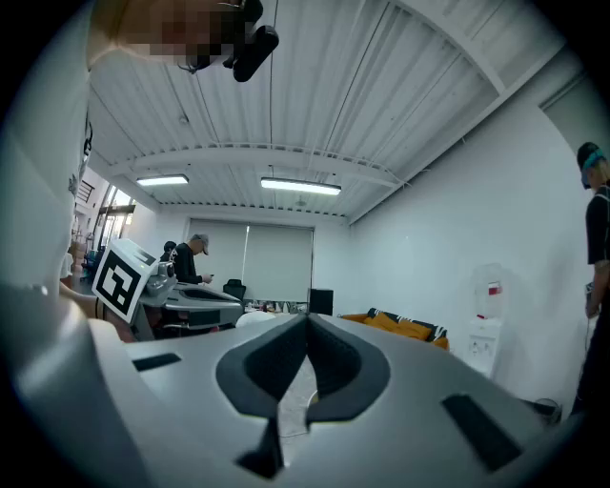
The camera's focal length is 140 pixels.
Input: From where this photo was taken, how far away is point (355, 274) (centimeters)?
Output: Maybe 366.2 cm.
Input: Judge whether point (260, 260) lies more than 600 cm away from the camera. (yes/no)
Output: no
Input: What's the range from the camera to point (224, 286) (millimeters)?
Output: Approximately 3106 mm.
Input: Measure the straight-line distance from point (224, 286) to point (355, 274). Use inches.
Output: About 131.5 in.
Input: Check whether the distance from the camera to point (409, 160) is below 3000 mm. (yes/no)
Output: yes
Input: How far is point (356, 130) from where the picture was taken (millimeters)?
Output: I'd estimate 1473 mm.
